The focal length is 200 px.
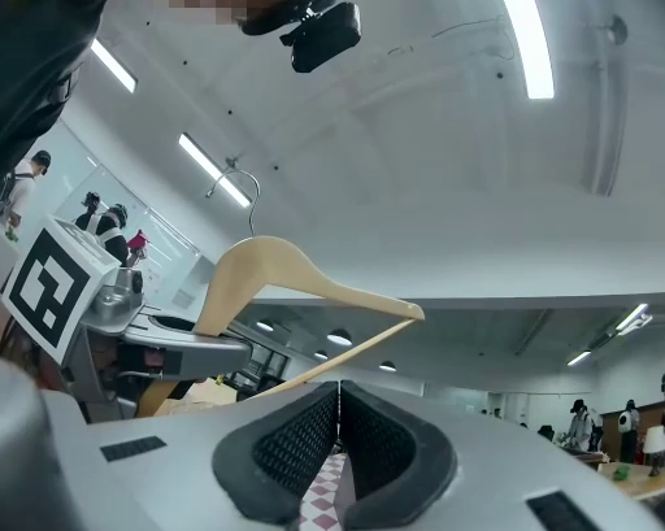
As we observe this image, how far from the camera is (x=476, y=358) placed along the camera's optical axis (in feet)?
15.713

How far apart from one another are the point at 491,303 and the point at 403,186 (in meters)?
1.874

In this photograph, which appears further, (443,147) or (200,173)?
(200,173)

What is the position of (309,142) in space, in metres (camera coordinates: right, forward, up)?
(-0.309, 2.471, 1.674)

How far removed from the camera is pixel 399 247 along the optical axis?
2.209 meters

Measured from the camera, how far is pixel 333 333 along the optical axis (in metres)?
3.841

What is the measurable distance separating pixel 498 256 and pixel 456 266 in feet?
1.310

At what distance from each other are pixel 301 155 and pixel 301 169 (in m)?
0.230

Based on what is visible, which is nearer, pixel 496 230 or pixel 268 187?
pixel 496 230

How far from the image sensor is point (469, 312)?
12.183 feet

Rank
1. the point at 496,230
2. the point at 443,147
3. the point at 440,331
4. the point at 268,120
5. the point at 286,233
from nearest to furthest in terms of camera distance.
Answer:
the point at 496,230 → the point at 443,147 → the point at 268,120 → the point at 286,233 → the point at 440,331

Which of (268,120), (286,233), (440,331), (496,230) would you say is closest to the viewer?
(496,230)

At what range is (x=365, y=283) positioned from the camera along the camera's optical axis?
2.133 meters

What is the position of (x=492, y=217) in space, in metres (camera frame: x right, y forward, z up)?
(1.675, 1.721, 0.542)

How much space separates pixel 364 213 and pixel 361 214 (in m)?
0.045

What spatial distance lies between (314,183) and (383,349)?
5781 millimetres

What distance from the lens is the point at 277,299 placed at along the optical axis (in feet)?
9.762

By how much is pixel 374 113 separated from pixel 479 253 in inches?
73.93

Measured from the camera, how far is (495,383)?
4.121 m

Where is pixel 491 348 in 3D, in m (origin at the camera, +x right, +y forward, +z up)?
(4.789, 4.604, -2.399)

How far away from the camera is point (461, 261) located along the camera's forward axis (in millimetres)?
1660

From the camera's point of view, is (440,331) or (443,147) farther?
(440,331)

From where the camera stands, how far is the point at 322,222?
3.565 m
